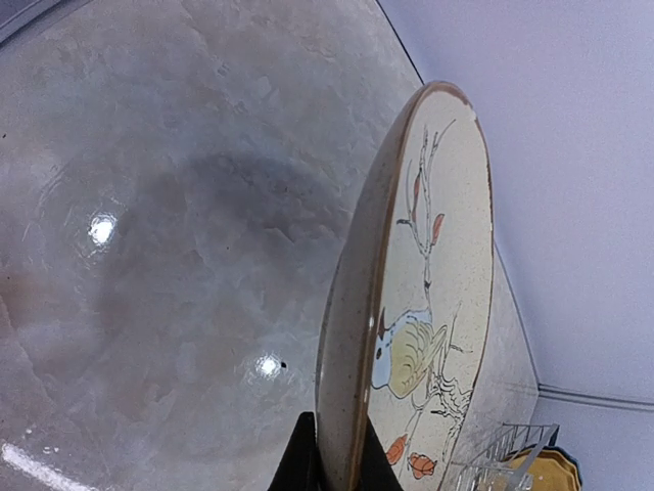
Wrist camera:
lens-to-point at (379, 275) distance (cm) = 7
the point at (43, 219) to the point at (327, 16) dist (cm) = 27
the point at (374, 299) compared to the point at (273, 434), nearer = point at (374, 299)
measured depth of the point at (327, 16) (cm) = 27
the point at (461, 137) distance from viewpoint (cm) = 15
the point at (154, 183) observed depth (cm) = 18
